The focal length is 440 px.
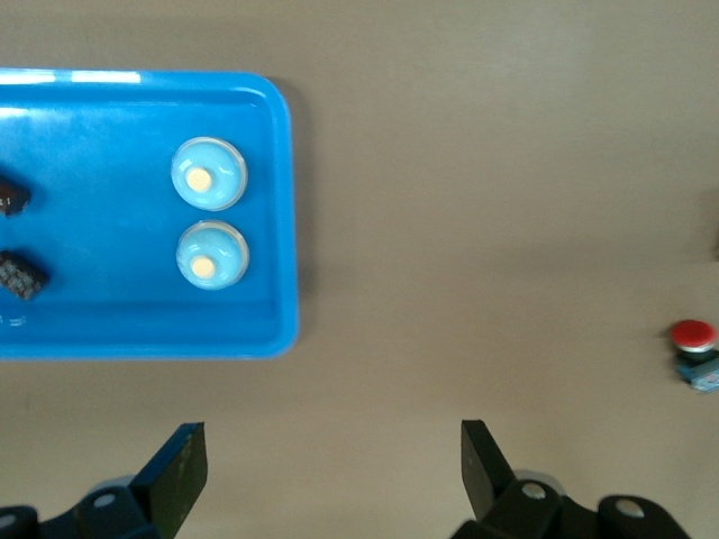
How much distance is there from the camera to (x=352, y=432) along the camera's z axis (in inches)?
20.12

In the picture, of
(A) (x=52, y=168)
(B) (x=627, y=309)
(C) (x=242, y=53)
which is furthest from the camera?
(B) (x=627, y=309)

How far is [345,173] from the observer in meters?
0.410

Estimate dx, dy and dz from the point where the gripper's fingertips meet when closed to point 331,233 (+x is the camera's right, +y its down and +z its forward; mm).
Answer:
(-19, -97, 265)

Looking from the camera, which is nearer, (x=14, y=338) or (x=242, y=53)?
(x=242, y=53)

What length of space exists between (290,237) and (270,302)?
8.7 cm

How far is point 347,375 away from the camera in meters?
0.484

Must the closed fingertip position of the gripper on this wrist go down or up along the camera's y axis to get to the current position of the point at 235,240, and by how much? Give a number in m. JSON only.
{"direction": "up", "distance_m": 0.088}

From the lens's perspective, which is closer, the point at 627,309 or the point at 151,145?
the point at 151,145

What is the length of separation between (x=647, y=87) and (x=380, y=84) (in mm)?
242

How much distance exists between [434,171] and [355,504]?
42.2 cm

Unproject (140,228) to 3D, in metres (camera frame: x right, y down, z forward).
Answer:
(-0.215, -0.042, 0.421)

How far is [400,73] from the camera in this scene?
38.1cm

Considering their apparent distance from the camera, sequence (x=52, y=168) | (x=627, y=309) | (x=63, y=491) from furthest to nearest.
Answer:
(x=63, y=491) > (x=627, y=309) > (x=52, y=168)

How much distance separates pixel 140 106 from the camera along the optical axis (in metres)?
0.382

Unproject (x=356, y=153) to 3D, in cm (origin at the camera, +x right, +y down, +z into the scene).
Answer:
(-0.5, -11.0, 40.3)

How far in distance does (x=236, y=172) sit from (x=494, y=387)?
14.18 inches

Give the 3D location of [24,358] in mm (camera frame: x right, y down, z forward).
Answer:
(-366, 95, 467)

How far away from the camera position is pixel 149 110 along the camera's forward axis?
15.11 inches

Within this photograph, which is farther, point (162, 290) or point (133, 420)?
point (133, 420)

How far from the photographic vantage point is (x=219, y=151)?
371mm

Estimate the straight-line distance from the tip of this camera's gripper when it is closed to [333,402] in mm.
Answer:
345

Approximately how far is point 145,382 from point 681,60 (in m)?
0.617

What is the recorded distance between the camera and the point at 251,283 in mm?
443

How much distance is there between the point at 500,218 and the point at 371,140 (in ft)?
0.484

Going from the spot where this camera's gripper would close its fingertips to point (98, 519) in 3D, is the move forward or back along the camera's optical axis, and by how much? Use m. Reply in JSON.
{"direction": "back", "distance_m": 0.067}

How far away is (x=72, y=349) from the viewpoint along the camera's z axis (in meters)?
0.427
